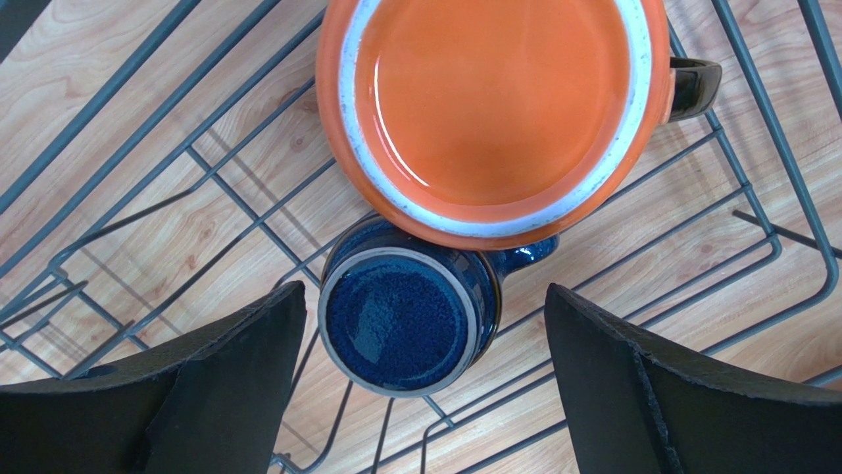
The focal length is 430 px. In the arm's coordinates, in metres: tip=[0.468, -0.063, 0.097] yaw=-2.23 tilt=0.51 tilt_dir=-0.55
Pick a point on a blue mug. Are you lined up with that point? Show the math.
Blue mug: at (400, 321)
Where the gripper would land: (424, 295)
Gap right in the picture ≈ -0.006 m
Gap up in the picture ≈ 0.002 m
Picture right, in the arm's axes = (cos(yaw), sin(yaw)) = (cos(-2.23), sin(-2.23)) = (-0.612, -0.790)
Picture up, in the arm's axes = (-sin(yaw), cos(yaw)) = (0.790, -0.612)
Move = gap right × picture right + gap up × picture up = -0.006 × (-0.612, -0.790) + 0.002 × (0.790, -0.612) = (0.005, 0.004) m
New position = tip + move = (0.468, -0.063) + (0.005, 0.004) = (0.473, -0.059) m
Length of the move = √(0.005² + 0.004²) = 0.006 m
Lined up (within 0.02 m)? 0.006 < 0.02, so yes
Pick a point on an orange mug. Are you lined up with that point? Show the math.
Orange mug: at (494, 99)
Where the gripper would land: (424, 295)
Gap right in the picture ≈ 0.018 m
Gap up in the picture ≈ 0.067 m
Picture right, in the arm's axes = (cos(yaw), sin(yaw)) = (cos(-2.23), sin(-2.23)) = (-0.612, -0.790)
Picture up, in the arm's axes = (-sin(yaw), cos(yaw)) = (0.790, -0.612)
Move = gap right × picture right + gap up × picture up = 0.018 × (-0.612, -0.790) + 0.067 × (0.790, -0.612) = (0.042, -0.055) m
New position = tip + move = (0.468, -0.063) + (0.042, -0.055) = (0.510, -0.118) m
Length of the move = √(0.042² + (-0.055)²) = 0.069 m
Lined up (within 0.02 m)? 0.069 ≥ 0.02, so no
